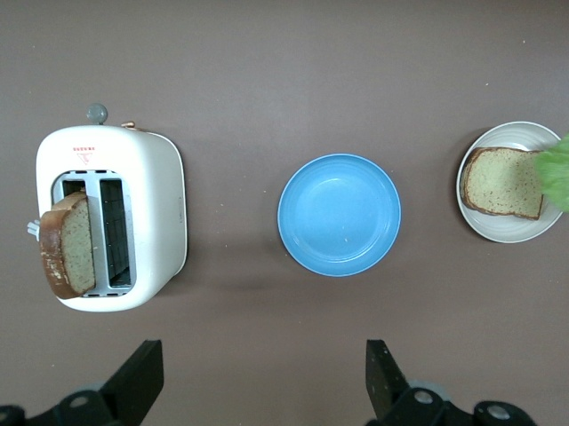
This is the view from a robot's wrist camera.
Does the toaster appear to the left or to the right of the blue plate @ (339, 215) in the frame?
left
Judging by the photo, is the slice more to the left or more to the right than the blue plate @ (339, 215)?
left
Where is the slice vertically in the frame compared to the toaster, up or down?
down
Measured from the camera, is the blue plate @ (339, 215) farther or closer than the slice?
farther
